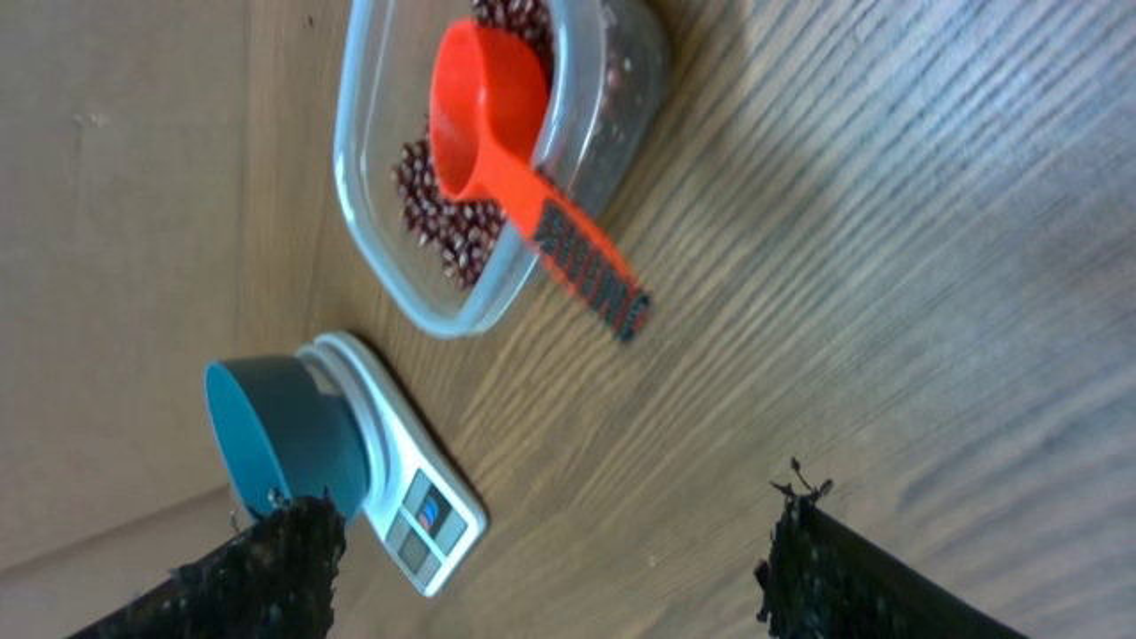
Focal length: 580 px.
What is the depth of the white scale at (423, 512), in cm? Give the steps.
Real span ≈ 20.1 cm
Edge pixels: (307, 346), (459, 563)
Apparent span = sqrt((459 - 307)^2 + (563 - 346)^2) = 265 px
Distance = focal length * real span / apparent span = 580 * 20.1 / 265 = 44.0 cm
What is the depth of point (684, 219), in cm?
22.7
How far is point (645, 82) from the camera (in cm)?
19.5
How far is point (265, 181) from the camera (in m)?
0.523
